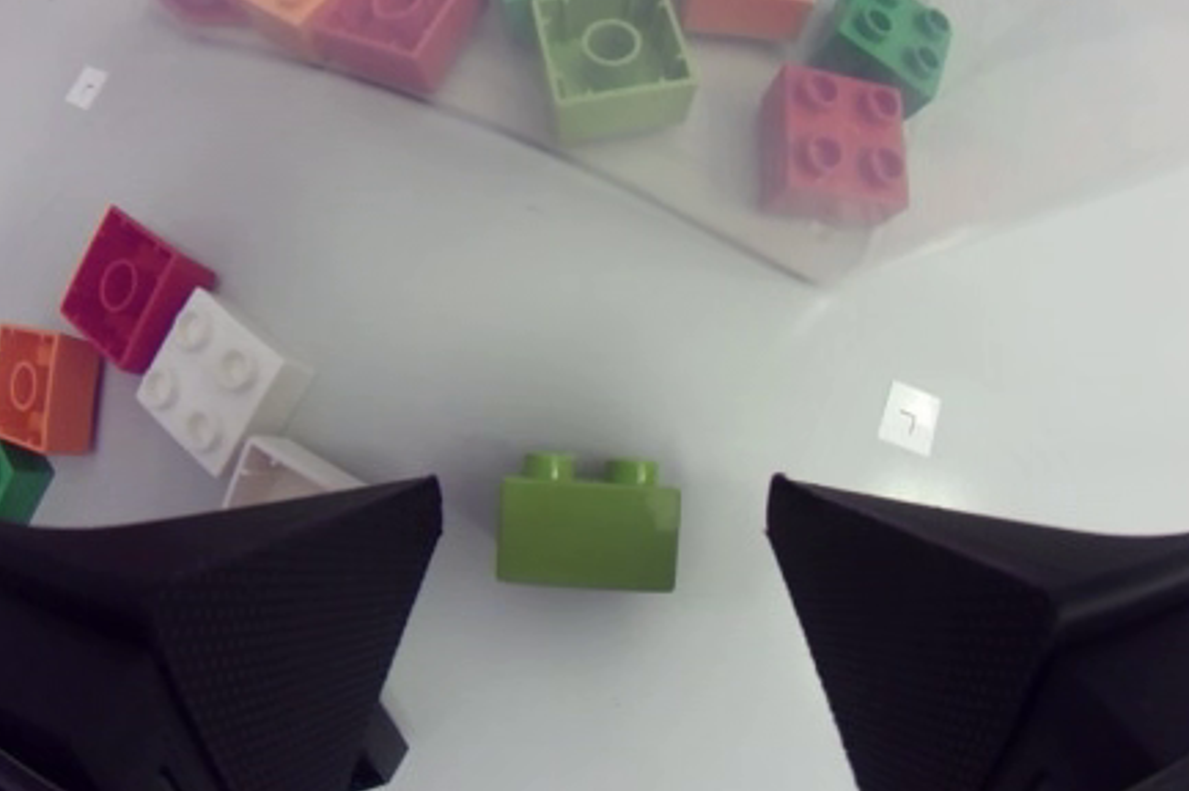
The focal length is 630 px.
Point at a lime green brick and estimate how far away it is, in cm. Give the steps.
Pixel: (586, 528)
Endpoints: (499, 516), (677, 527)
Apparent size = sqrt((677 - 499)^2 + (527 - 516)^2) = 178 px
True size: about 3.1 cm
Distance = focal length * true size / apparent size = 630 * 3.1 / 178 = 11.0 cm
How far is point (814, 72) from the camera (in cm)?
7.0
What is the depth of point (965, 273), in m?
0.15
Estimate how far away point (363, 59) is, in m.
0.13
